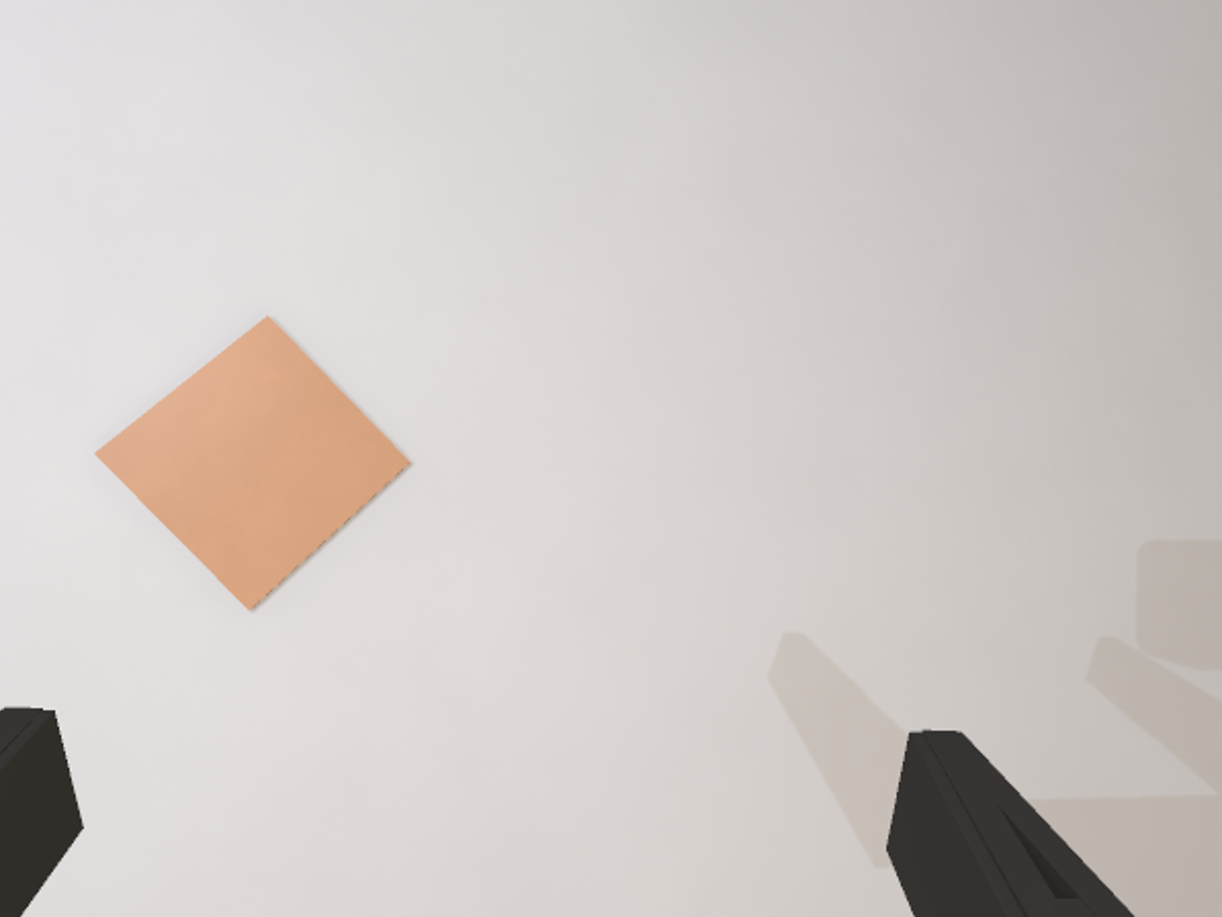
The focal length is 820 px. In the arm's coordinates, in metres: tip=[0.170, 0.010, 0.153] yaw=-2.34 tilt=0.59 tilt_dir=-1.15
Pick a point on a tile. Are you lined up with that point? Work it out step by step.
Tile: at (254, 461)
Going straight down, the gripper lands at: (402, 640)
Offset right in the picture ≈ -0.055 m
Offset up in the picture ≈ 0.062 m
Picture right, in the arm's axes = (cos(yaw), sin(yaw)) = (cos(-2.34), sin(-2.34)) = (-0.696, -0.718)
Picture up, in the arm's axes = (-sin(yaw), cos(yaw)) = (0.718, -0.696)
Move = offset right · picture right + offset up · picture up = -0.055 · (-0.696, -0.718) + 0.062 · (0.718, -0.696) = (0.083, -0.004) m
Target = tip + move = (0.170, 0.010) + (0.083, -0.004) = (0.253, 0.006) m
Distance to move = √(0.083² + (-0.004)²) = 0.083 m
Lined up (within 0.02 m)? 0.083 ≥ 0.02, so no
